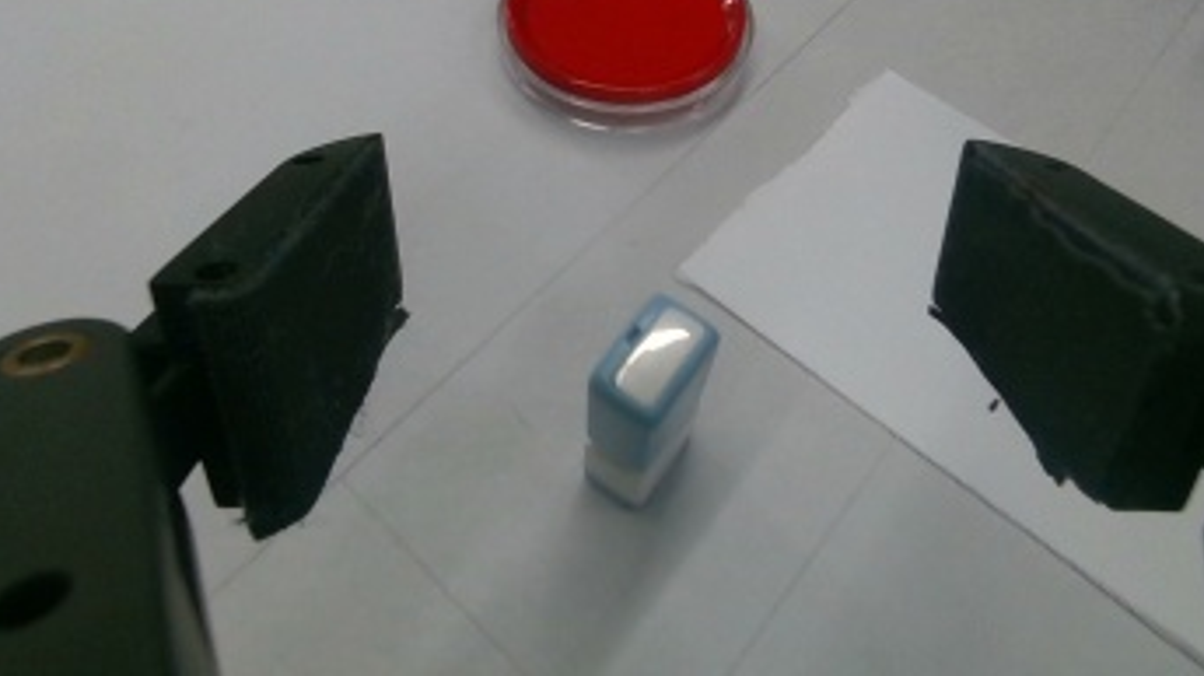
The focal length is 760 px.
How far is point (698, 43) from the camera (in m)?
0.232
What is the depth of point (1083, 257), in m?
0.080
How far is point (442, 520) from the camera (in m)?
0.170
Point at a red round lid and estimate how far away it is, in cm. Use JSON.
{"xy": [628, 5], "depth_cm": 24.0}
